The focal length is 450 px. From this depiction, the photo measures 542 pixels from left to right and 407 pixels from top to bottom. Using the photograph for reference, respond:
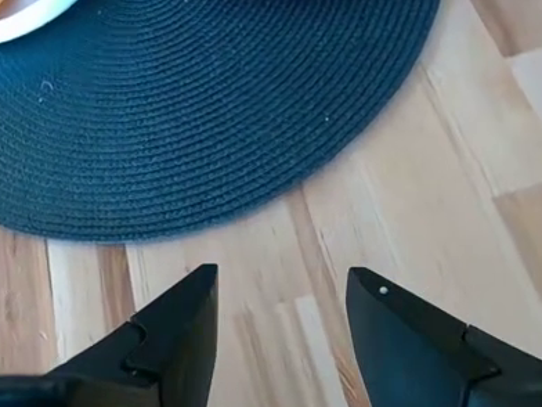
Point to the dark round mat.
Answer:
[163, 111]

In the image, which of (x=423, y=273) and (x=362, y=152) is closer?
(x=423, y=273)

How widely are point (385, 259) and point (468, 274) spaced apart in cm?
3.7

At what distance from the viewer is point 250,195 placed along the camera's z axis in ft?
0.768

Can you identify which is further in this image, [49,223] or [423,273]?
[49,223]

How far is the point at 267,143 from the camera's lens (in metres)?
0.243

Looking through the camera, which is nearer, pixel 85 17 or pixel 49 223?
pixel 49 223

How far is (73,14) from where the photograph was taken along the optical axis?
29.8cm

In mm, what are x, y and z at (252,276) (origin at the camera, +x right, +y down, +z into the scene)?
(-9, 36, 221)

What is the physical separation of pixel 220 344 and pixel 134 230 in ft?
0.248

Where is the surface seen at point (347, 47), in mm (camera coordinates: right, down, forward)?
(43, -88, 257)

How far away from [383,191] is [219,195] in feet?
0.276

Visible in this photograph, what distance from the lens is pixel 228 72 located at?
0.861 ft

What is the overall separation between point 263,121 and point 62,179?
0.394 feet

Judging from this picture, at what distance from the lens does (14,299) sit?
23.3cm

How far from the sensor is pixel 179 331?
0.069 metres

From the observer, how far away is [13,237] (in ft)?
0.811

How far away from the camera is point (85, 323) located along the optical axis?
224 mm
